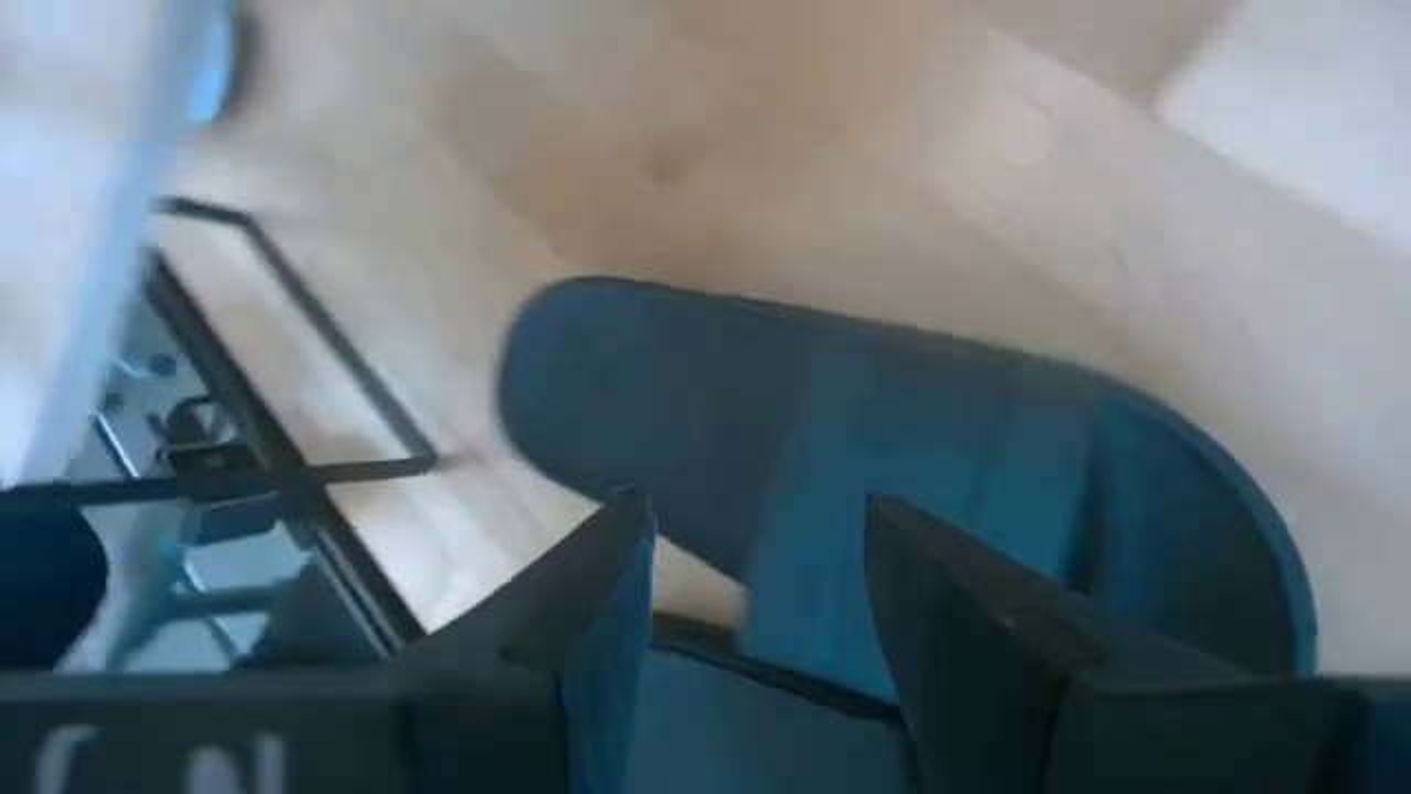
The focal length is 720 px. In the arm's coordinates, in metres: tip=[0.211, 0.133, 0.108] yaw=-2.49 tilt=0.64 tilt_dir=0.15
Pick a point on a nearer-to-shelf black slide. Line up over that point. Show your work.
Nearer-to-shelf black slide: pixel (882, 466)
Spot straight below the gripper: (931, 450)
Gap right in the image ≈ -0.011 m
Gap up in the image ≈ -0.005 m
Image right, in the arm's axes = (cos(yaw), sin(yaw)) = (cos(-2.49), sin(-2.49)) = (-0.795, -0.606)
Image up, in the arm's axes = (-sin(yaw), cos(yaw)) = (0.606, -0.795)
Move = gap right * image right + gap up * image up = -0.011 * (-0.795, -0.606) + (-0.005) * (0.606, -0.795) = (0.006, 0.011) m
Goal = tip + move = (0.211, 0.133) + (0.006, 0.011) = (0.217, 0.144) m
Distance to move = sqrt(0.006^2 + 0.011^2) = 0.013 m
Lined up to begin with (within 0.02 m)? 0.013 < 0.02, so yes
